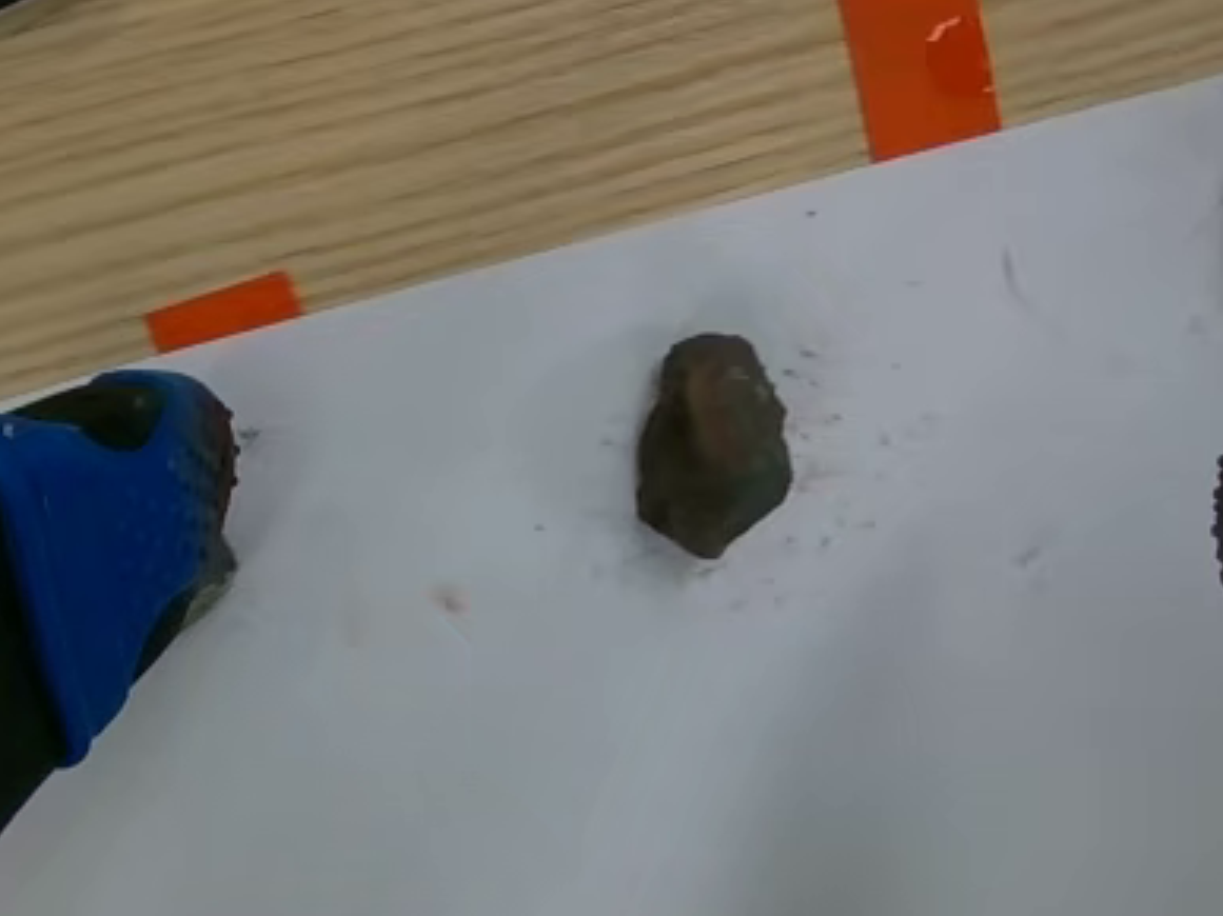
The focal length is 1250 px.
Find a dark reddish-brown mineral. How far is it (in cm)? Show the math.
Position in the image: (709, 456)
Endpoints: (710, 557), (722, 337)
Apparent size = √((722 − 710)² + (557 − 337)²) = 220 px
Actual size ≈ 3.0 cm
Distance = focal length × actual size ÷ apparent size = 1250 × 3.0 ÷ 220 = 17.0 cm
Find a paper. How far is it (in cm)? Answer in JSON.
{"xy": [526, 829], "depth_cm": 18.6}
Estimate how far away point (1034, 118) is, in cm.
18.2
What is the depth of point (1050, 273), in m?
0.185
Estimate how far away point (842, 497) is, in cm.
18.6
